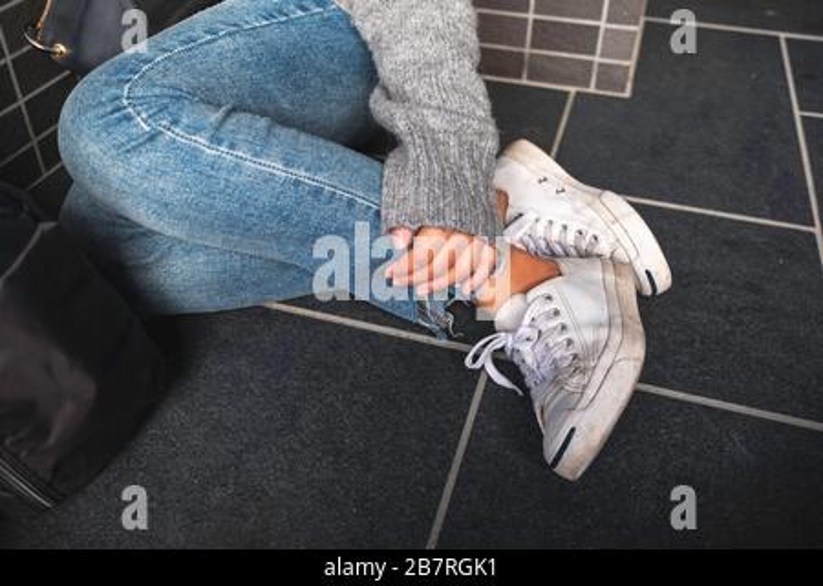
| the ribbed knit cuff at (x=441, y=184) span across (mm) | 108 |
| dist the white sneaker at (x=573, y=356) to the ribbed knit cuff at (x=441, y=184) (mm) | 247 |
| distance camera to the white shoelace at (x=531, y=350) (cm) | 140.9 |
